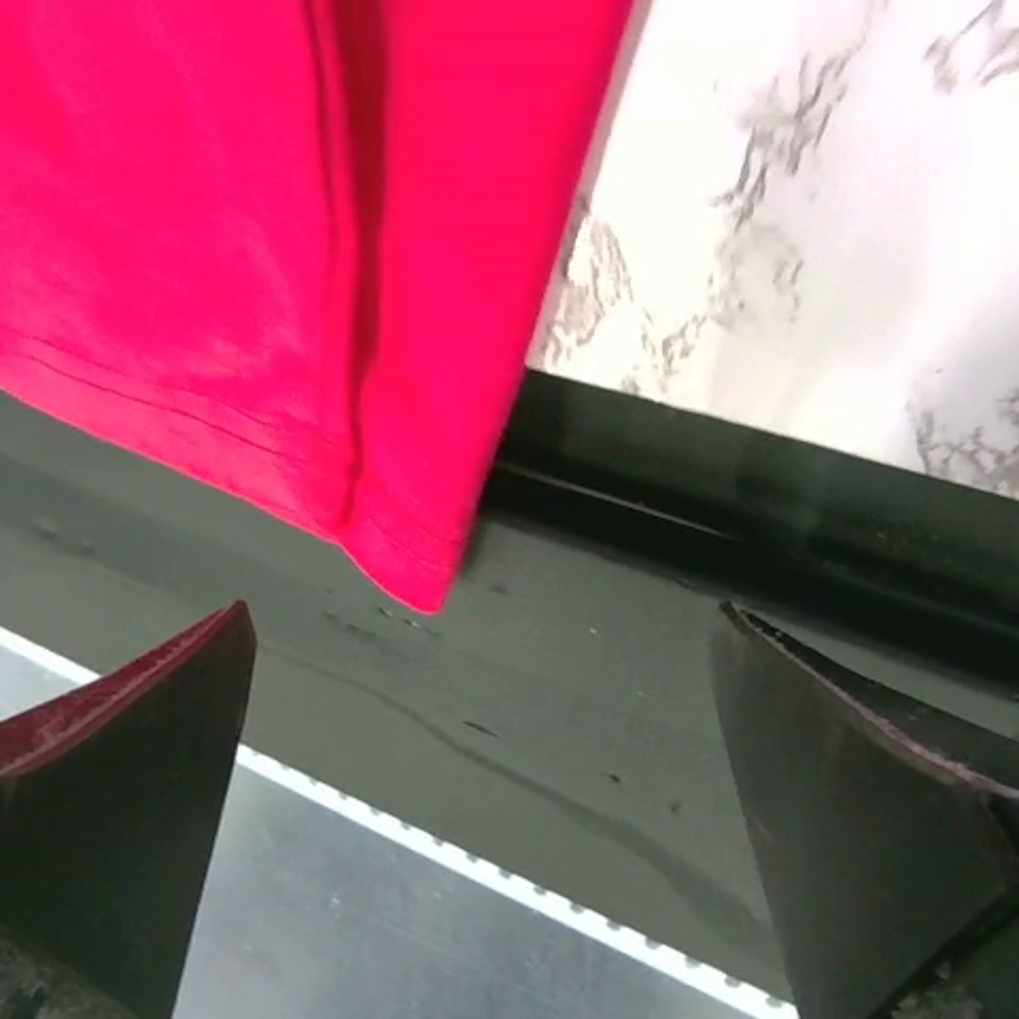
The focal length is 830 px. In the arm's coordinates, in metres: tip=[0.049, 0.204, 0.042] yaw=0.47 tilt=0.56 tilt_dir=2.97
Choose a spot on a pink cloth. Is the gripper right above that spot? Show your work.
Pink cloth: pixel (245, 234)
Going straight down, the gripper lands at: (545, 542)
Offset right in the image ≈ -0.060 m
Offset up in the image ≈ 0.059 m
Image right, in the arm's axes = (cos(yaw), sin(yaw)) = (cos(0.47), sin(0.47)) = (0.892, 0.453)
Image up, in the arm's axes = (-sin(yaw), cos(yaw)) = (-0.453, 0.892)
Move = offset right × image right + offset up × image up = -0.060 × (0.892, 0.453) + 0.059 × (-0.453, 0.892) = (-0.080, 0.025) m
New position = tip + move = (0.049, 0.204) + (-0.080, 0.025) = (-0.031, 0.229) m
Length of the move = √((-0.080)² + 0.025²) = 0.084 m
Lined up (within 0.02 m)? 0.084 ≥ 0.02, so no
